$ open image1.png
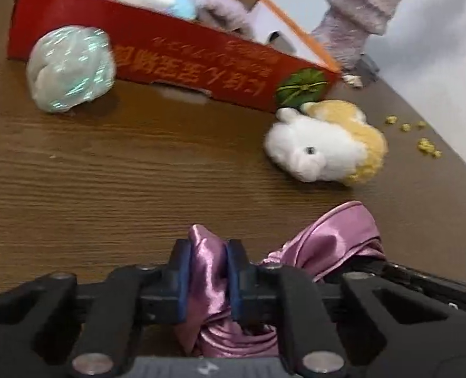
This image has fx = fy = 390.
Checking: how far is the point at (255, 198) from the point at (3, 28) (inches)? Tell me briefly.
About 10.6 inches, straight-line.

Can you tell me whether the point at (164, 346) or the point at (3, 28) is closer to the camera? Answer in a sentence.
I'd say the point at (164, 346).

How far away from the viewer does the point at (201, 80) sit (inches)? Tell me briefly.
13.7 inches from the camera.

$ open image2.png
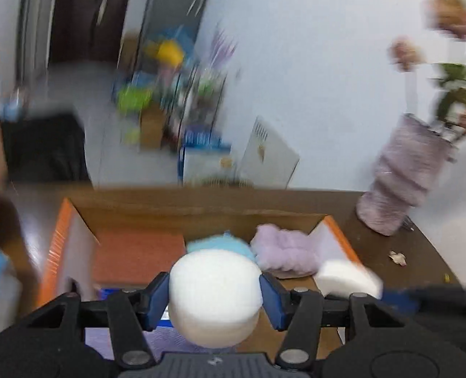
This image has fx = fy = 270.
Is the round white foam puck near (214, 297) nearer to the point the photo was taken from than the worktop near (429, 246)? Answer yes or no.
yes

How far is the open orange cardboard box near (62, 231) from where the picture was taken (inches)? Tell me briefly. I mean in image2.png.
Maybe 8.3 inches.

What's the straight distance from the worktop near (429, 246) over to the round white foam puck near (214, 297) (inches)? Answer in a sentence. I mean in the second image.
They're about 25.9 inches apart.

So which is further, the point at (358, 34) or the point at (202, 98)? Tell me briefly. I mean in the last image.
Farther: the point at (202, 98)

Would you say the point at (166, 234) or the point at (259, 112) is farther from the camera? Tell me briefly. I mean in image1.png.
Probably the point at (259, 112).

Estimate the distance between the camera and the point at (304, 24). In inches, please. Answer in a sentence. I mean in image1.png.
The point at (304, 24) sits about 42.8 inches away.

